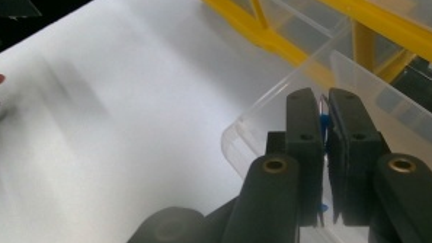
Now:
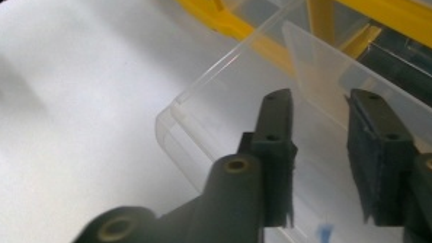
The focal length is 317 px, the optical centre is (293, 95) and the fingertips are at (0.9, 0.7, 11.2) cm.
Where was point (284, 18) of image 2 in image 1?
[333, 47]
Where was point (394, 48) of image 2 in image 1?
[429, 71]
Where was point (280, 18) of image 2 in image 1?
[329, 47]
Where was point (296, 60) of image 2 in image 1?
[339, 82]
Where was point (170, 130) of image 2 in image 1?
[233, 143]
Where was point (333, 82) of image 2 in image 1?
[371, 102]
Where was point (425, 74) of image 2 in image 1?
out of view
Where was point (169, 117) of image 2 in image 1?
[233, 132]
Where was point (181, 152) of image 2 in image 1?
[242, 162]
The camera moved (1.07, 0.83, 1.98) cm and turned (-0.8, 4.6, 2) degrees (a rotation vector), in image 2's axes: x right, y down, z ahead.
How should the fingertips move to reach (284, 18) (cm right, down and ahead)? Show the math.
In image 1: (333, 47)
Lens distortion: small
Corrected for the turn = (333, 47) rotated by (0.8, -4.6, -2) degrees = (306, 42)
Shift in y = 42 - 18 = 24 px
Pixels from centre = 42 - 95 = -53 px
Depth = (focal length · move down - pixels from centre · move ahead) / shift = (317 · 0.83 - (-53) · 1.98) / 24 = (263.11 - (-104.94)) / 24 = 368.05 / 24 = 15.3 cm
Right of the camera = (x - centre x) · depth / focal length = (284 - 293) · 15.3 / 317 = -0.4 cm
Down from the camera = (y - centre y) · depth / focal length = (18 - 95) · 15.3 / 317 = -3.7 cm
From the fingertips = (right, down, depth) - fingertips = (-0.4, -3.7, 15.3) - (0.9, 0.7, 11.2) = (-1.3, -4.4, 4.1) cm
Is that point where the fingertips would close? no
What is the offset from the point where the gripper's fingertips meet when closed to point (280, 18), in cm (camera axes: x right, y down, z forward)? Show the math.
In image 1: (329, 47)
Lens distortion: small
Corrected for the turn = (329, 47) rotated by (0.8, -4.6, -2) degrees = (302, 42)
Shift in y = 42 - 18 = 24 px
Pixels from centre = 42 - 95 = -53 px
Depth = (focal length · move down - pixels from centre · move ahead) / shift = (317 · 0.83 - (-53) · 1.98) / 24 = (263.11 - (-104.94)) / 24 = 368.05 / 24 = 15.3 cm
Right of the camera = (x - centre x) · depth / focal length = (280 - 293) · 15.3 / 317 = -0.6 cm
Down from the camera = (y - centre y) · depth / focal length = (18 - 95) · 15.3 / 317 = -3.7 cm
From the fingertips = (right, down, depth) - fingertips = (-0.6, -3.7, 15.3) - (0.9, 0.7, 11.2) = (-1.5, -4.4, 4.1) cm
Is that point where the fingertips would close? no
